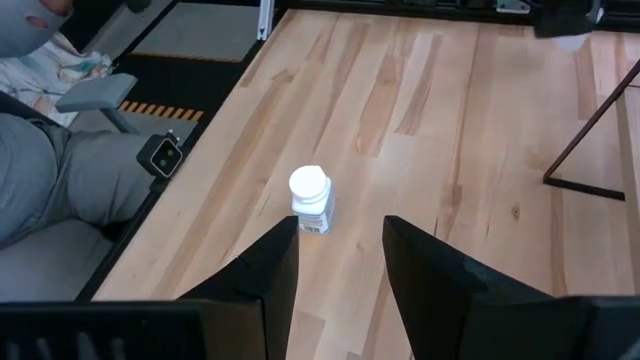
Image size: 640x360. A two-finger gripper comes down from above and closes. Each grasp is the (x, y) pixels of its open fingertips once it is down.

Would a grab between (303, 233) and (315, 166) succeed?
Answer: Yes

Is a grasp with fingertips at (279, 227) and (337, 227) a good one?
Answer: No

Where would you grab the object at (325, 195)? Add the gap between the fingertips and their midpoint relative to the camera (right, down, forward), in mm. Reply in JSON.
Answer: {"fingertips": [[285, 197], [340, 199]], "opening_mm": 62, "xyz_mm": [-5, 22, 359]}

